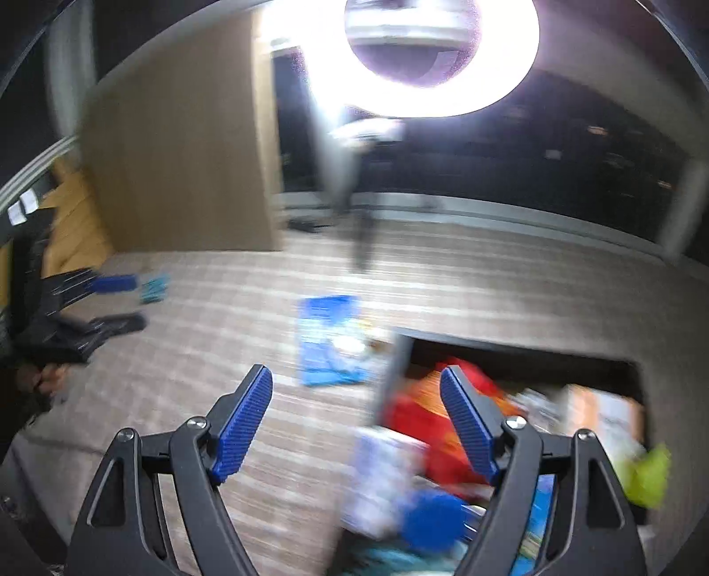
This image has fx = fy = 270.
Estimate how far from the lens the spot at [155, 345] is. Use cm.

About 32.8 cm from the camera.

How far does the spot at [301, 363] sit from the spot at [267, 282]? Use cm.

About 15.4 cm apart.

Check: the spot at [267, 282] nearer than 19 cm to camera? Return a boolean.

false

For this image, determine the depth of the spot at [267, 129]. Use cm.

32.7 cm from the camera.

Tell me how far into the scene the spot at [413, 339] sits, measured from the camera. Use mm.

Maybe 257 mm.

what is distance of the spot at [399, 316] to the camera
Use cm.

Maybe 33.5 cm.

